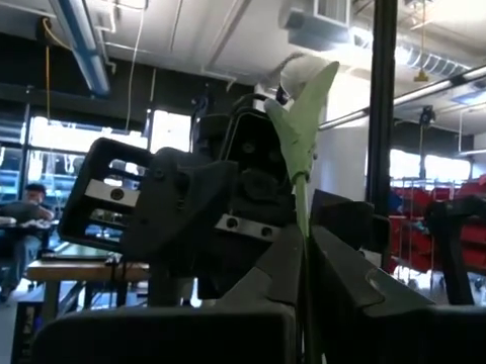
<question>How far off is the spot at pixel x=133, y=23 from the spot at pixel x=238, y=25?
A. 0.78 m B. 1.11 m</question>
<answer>B</answer>
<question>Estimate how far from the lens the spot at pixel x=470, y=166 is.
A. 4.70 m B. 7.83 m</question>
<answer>A</answer>
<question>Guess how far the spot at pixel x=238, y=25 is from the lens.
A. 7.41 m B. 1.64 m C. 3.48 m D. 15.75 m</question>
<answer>C</answer>
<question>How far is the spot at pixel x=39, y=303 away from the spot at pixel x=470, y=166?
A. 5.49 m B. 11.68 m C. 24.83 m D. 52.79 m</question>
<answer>A</answer>
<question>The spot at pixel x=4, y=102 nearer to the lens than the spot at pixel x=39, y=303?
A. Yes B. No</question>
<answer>B</answer>
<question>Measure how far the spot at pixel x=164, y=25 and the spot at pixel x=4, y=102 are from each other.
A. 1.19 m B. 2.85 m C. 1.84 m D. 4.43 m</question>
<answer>C</answer>
